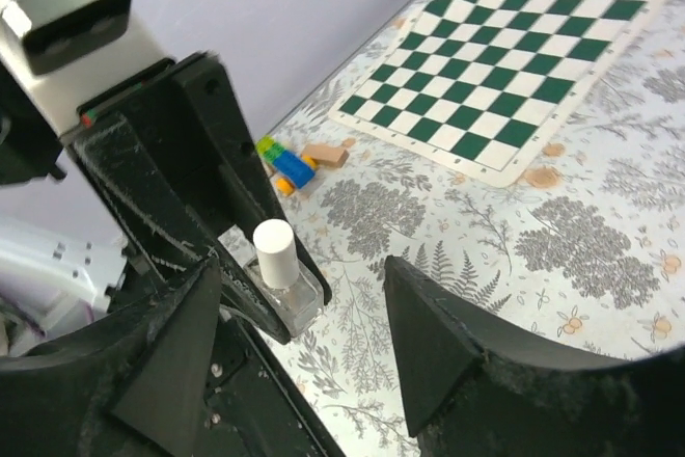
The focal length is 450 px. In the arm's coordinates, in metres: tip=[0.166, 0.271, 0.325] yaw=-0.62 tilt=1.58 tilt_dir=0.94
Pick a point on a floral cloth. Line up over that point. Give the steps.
Floral cloth: at (587, 251)
Going straight down, the gripper lands: below the image
Gap right in the image ≈ 0.128 m
Gap up in the image ≈ 0.159 m
Image right, in the arm's axes = (cos(yaw), sin(yaw)) = (cos(-0.62), sin(-0.62)) = (0.814, -0.581)
Image up, in the arm's axes = (-sin(yaw), cos(yaw)) = (0.581, 0.814)
Move = gap right × image right + gap up × image up = 0.128 × (0.814, -0.581) + 0.159 × (0.581, 0.814) = (0.197, 0.055) m
New position = tip + move = (0.166, 0.271) + (0.197, 0.055) = (0.363, 0.326) m
Distance to move = √(0.197² + 0.055²) = 0.205 m
Already lined up (within 0.02 m)? 0.205 ≥ 0.02, so no
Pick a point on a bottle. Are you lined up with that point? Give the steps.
Bottle: at (284, 279)
Going straight down, the gripper lands: below the image
Gap right in the image ≈ -0.022 m
Gap up in the image ≈ 0.015 m
Image right, in the arm's axes = (cos(yaw), sin(yaw)) = (cos(-0.62), sin(-0.62)) = (0.814, -0.581)
Image up, in the arm's axes = (-sin(yaw), cos(yaw)) = (0.581, 0.814)
Move = gap right × image right + gap up × image up = -0.022 × (0.814, -0.581) + 0.015 × (0.581, 0.814) = (-0.009, 0.025) m
New position = tip + move = (0.166, 0.271) + (-0.009, 0.025) = (0.157, 0.296) m
Distance to move = √((-0.009)² + 0.025²) = 0.027 m
Lined up (within 0.02 m)? 0.027 ≥ 0.02, so no
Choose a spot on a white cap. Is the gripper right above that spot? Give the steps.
White cap: at (272, 234)
Going straight down, the gripper lands: below the image
Gap right in the image ≈ -0.014 m
Gap up in the image ≈ 0.022 m
Image right, in the arm's axes = (cos(yaw), sin(yaw)) = (cos(-0.62), sin(-0.62)) = (0.814, -0.581)
Image up, in the arm's axes = (-sin(yaw), cos(yaw)) = (0.581, 0.814)
Move = gap right × image right + gap up × image up = -0.014 × (0.814, -0.581) + 0.022 × (0.581, 0.814) = (0.001, 0.026) m
New position = tip + move = (0.166, 0.271) + (0.001, 0.026) = (0.167, 0.297) m
Distance to move = √(0.001² + 0.026²) = 0.026 m
Lined up (within 0.02 m)? 0.026 ≥ 0.02, so no
